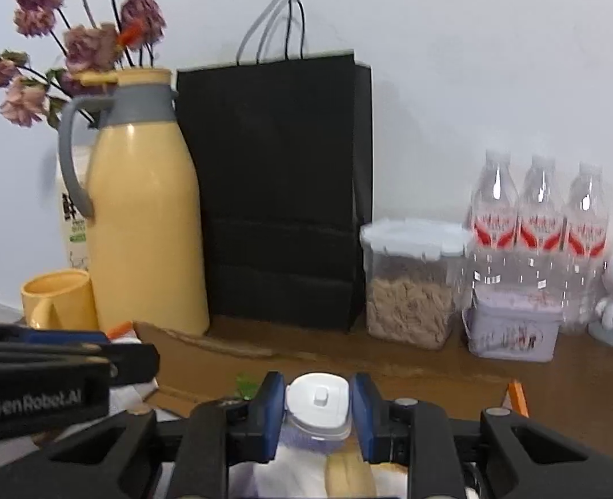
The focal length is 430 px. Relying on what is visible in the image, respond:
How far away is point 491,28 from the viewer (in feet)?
1.528

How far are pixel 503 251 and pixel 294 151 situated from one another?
0.280 meters

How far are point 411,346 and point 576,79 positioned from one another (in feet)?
1.347

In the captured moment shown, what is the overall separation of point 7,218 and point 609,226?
47.77 inches

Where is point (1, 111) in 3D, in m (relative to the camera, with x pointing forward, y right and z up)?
(0.451, -0.417, 0.198)

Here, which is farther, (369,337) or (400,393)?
(369,337)

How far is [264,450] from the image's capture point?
0.290ft

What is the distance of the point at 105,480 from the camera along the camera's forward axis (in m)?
0.057

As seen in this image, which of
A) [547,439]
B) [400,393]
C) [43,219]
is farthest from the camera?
[43,219]

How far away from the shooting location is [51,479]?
0.054 metres

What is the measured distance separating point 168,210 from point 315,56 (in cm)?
23.3

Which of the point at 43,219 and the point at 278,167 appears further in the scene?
the point at 43,219

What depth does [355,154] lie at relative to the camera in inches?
18.14

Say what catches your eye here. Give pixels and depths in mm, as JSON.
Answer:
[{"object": "small white flip-top cap", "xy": [319, 399], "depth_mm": 132}]

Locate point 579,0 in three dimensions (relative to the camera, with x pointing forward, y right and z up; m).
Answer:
(0.409, 0.358, 0.343)

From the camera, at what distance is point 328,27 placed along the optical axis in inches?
21.08

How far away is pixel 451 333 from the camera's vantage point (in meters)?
0.489

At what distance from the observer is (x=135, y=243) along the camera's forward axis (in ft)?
1.368
